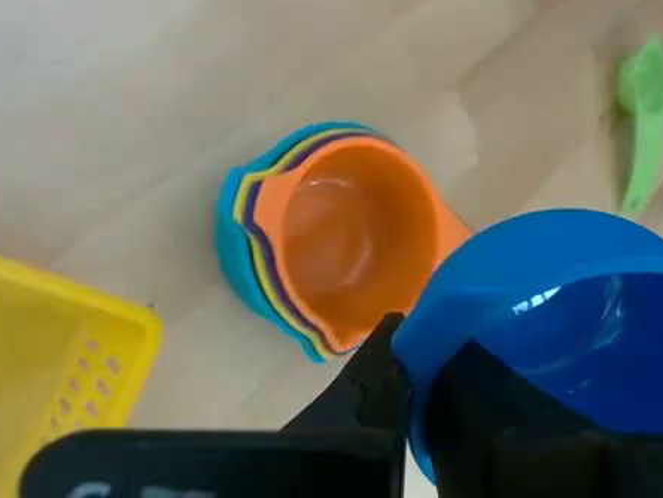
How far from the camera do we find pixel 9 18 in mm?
173

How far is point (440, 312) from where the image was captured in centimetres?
8.1

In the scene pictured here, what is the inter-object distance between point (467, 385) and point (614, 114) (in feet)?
1.229

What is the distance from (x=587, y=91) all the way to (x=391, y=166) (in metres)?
0.243

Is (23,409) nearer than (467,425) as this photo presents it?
No

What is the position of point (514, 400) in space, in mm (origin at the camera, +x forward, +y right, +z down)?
(64, 25, 21)

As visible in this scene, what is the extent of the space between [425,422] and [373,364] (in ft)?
0.058

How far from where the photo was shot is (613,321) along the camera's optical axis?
11.1 centimetres

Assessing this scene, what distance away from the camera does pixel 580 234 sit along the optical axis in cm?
8.5

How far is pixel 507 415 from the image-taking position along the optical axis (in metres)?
0.060

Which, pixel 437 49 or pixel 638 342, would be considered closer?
pixel 638 342

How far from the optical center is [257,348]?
220 millimetres

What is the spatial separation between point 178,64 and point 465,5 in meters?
0.176

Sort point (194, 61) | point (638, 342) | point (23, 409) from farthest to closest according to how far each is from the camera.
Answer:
point (194, 61) → point (23, 409) → point (638, 342)

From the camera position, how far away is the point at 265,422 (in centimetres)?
22.3

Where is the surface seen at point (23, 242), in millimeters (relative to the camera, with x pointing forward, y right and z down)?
(176, -108, -2)

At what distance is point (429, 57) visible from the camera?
26.6 centimetres

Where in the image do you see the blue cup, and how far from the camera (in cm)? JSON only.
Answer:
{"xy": [610, 348], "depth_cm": 11.2}
